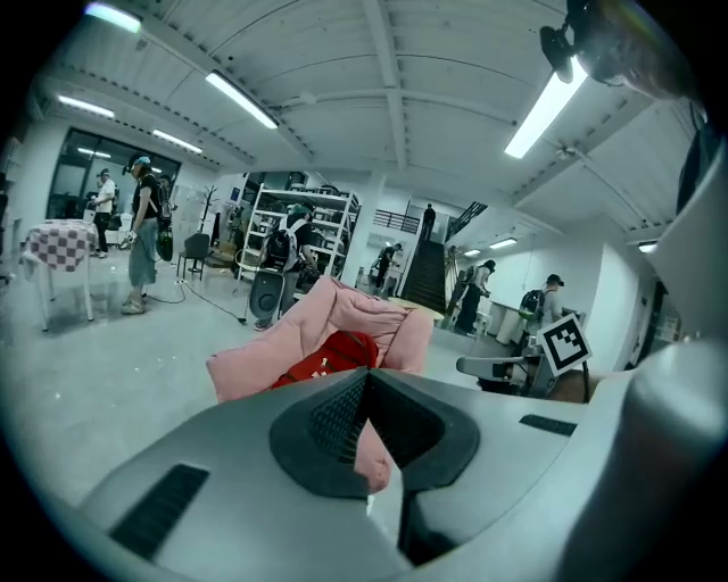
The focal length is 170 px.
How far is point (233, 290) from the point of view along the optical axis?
2.570 meters

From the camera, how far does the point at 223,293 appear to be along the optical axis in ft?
7.496

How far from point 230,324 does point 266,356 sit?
5.244 feet

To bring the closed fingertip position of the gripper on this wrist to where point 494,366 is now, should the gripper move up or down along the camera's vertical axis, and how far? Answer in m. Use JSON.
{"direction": "down", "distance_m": 0.060}

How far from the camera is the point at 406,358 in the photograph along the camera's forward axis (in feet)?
2.109

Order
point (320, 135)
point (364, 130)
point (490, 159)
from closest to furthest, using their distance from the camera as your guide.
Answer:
point (490, 159) < point (364, 130) < point (320, 135)

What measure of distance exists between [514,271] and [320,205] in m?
4.641

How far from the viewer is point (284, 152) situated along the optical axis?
9.514 feet

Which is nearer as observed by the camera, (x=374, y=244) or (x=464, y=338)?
(x=464, y=338)

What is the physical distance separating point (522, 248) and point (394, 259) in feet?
11.406

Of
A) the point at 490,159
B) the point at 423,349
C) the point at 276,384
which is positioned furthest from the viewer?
the point at 490,159

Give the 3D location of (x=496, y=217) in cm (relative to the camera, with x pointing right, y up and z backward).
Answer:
(305.0, 168.9, -327.0)

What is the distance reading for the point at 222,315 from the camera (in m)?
1.743

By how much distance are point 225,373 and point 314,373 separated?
1.022ft

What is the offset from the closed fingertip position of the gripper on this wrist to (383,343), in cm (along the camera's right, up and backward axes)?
(7.9, -20.1, -67.7)

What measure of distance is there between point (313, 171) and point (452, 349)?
458.4 cm

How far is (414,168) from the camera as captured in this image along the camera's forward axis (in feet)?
8.604

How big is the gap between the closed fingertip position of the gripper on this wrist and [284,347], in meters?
0.678

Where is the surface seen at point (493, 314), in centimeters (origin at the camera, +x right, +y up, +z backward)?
(306.1, -58.5, -356.4)

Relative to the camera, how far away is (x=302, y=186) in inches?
108.56

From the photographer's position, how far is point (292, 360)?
2.235ft

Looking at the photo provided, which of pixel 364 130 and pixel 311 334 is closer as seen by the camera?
pixel 311 334

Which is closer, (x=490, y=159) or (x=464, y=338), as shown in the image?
(x=490, y=159)

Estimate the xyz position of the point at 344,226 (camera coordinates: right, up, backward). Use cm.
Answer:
(-33.0, 98.5, -257.2)

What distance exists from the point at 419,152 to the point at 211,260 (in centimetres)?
483.1

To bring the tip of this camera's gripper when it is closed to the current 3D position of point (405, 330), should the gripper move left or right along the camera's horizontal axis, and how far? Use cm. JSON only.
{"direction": "right", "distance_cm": 17.6}

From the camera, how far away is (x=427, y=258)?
17.386ft
